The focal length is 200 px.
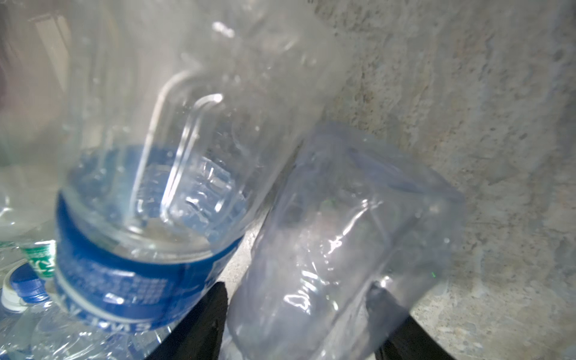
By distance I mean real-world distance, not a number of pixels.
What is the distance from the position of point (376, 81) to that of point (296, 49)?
34 millimetres

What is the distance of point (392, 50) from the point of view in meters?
0.07

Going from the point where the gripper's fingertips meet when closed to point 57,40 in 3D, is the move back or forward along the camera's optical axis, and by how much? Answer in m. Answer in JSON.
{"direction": "forward", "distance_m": 0.020}

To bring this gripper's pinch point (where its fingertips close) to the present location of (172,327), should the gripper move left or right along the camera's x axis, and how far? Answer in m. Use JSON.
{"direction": "left", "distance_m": 0.050}

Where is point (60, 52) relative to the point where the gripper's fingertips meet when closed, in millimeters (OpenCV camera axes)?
(-135, -117, 22)

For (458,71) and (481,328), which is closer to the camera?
(458,71)

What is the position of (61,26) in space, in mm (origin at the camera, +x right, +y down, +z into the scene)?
(-129, -77, 111)

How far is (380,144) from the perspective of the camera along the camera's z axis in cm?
8.5

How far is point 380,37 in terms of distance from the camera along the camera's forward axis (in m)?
0.07

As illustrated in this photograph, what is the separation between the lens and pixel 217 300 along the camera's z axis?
85 mm

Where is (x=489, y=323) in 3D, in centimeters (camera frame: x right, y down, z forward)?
(9.1, 6.4, 9.5)

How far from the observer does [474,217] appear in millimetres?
83

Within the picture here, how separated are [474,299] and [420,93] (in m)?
0.09

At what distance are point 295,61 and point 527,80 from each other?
0.08 meters

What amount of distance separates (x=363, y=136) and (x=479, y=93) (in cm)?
4.0

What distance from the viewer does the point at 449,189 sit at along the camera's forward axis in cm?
8.3

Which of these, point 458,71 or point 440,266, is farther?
point 440,266

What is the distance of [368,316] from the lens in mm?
79

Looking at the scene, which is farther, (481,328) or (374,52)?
(481,328)

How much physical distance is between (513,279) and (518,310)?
16 millimetres

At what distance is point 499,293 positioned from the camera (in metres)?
0.09

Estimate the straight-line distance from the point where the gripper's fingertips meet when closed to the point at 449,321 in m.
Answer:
0.08

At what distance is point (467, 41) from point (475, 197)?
54mm

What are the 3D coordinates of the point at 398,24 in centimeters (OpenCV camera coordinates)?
(3.6, -5.1, 7.2)

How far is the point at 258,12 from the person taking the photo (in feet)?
0.27
